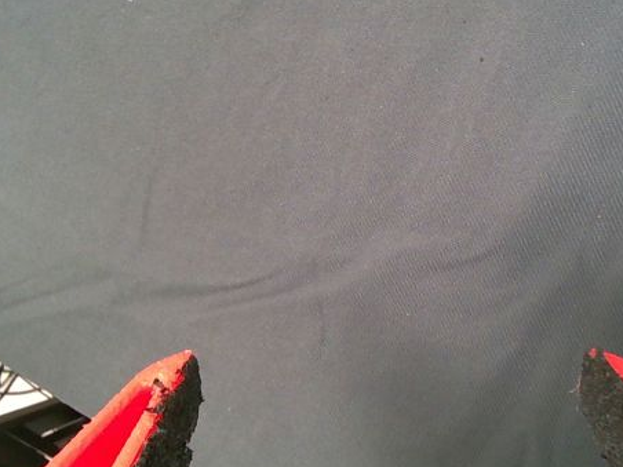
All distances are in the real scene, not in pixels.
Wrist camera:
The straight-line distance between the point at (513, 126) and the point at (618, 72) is 32 mm.
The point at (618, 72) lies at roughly 149 mm from the camera.
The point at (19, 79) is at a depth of 203 mm.
